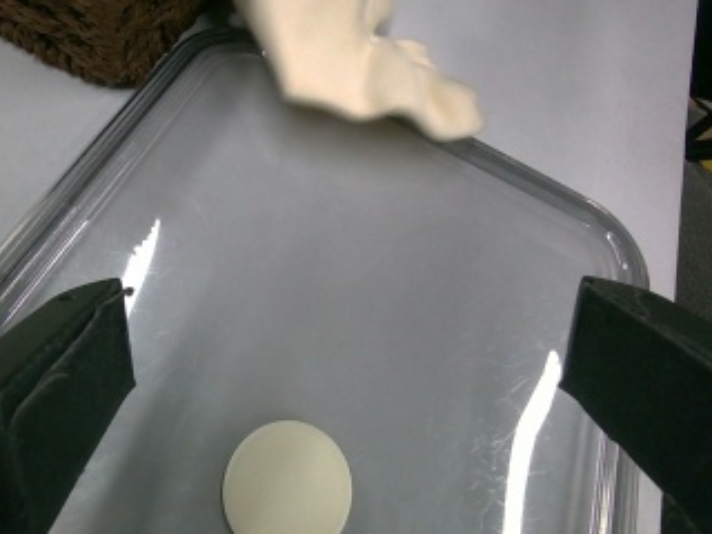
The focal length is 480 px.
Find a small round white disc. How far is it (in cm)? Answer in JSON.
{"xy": [288, 481], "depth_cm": 12.9}
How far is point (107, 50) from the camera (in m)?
0.152
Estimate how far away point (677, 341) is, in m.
0.062
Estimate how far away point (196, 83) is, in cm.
18.1
